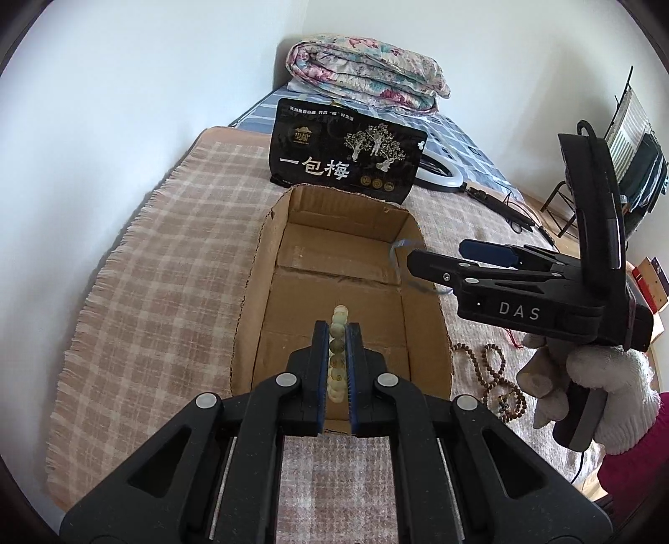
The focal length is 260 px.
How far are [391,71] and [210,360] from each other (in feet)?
3.942

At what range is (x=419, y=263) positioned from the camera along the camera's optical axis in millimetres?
173

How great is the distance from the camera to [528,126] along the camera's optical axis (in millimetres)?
1340

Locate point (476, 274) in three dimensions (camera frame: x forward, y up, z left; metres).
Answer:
(0.129, -0.006, -0.079)

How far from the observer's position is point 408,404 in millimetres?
62

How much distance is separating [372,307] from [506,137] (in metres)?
1.986

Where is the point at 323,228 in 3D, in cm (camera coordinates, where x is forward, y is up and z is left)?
(35.2, 4.9, 1.6)

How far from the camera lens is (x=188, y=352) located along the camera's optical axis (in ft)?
0.695

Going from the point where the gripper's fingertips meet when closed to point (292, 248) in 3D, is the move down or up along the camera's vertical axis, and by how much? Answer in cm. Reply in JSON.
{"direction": "up", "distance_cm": 5.3}

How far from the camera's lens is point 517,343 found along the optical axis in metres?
0.300

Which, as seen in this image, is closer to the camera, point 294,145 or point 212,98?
point 294,145

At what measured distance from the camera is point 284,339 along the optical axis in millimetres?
242

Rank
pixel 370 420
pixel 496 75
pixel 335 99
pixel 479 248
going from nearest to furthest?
pixel 370 420
pixel 479 248
pixel 335 99
pixel 496 75

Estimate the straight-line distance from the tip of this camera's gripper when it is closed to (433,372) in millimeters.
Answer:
138

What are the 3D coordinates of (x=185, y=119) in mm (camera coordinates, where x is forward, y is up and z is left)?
(386, 285, 295)

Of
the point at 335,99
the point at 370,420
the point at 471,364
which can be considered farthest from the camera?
the point at 335,99

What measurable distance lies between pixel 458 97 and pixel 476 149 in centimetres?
64.7

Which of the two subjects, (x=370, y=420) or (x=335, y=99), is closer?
(x=370, y=420)

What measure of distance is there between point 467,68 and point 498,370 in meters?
1.768

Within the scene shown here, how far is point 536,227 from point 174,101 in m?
0.932

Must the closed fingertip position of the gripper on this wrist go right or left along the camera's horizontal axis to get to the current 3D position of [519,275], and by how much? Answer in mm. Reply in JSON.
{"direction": "right", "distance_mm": 101}

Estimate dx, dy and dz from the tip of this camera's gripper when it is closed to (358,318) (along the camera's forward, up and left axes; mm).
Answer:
(147, -25, -26)

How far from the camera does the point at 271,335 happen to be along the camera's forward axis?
0.241 meters

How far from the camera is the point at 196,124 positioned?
1.433 ft

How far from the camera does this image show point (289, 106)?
330mm

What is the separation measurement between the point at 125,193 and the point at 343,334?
0.377 meters

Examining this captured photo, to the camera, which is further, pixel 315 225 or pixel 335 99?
pixel 335 99
